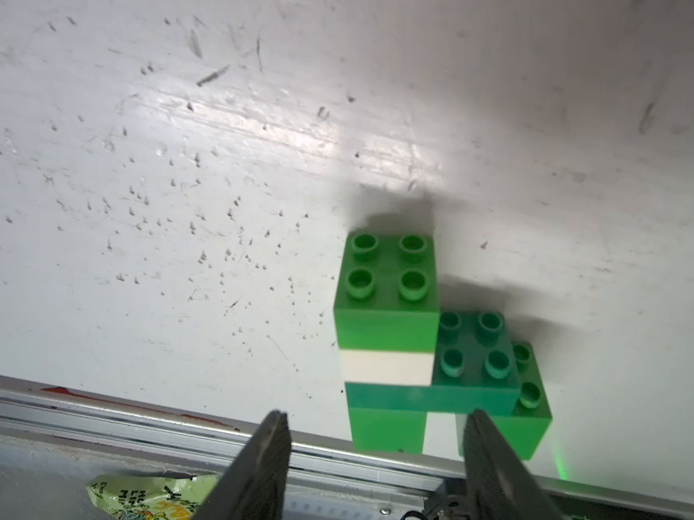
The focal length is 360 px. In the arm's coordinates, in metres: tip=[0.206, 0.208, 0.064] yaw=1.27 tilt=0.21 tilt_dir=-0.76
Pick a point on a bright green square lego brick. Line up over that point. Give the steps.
Bright green square lego brick: at (388, 294)
Going straight down, the gripper lands at: (386, 344)
Error right in the image ≈ -0.001 m
Error up in the image ≈ 0.016 m
Image right, in the arm's axes = (cos(yaw), sin(yaw)) = (cos(1.27), sin(1.27)) = (0.296, 0.955)
Image up, in the arm's axes = (-sin(yaw), cos(yaw)) = (-0.955, 0.296)
Move = error right × image right + error up × image up = -0.001 × (0.296, 0.955) + 0.016 × (-0.955, 0.296) = (-0.016, 0.004) m
Goal = tip + move = (0.206, 0.208) + (-0.016, 0.004) = (0.190, 0.212) m
Distance to move = √((-0.016)² + 0.004²) = 0.016 m
Lined up already (within 0.02 m)? 0.016 < 0.02, so yes
